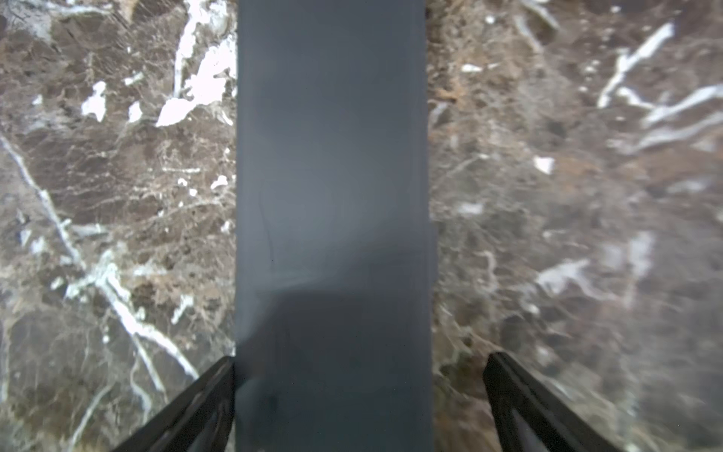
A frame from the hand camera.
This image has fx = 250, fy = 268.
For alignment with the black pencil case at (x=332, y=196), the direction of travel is left.
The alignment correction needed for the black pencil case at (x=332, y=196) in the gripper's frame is 12 millimeters left and 51 millimeters up.
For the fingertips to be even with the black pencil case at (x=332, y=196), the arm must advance 38 millimeters.
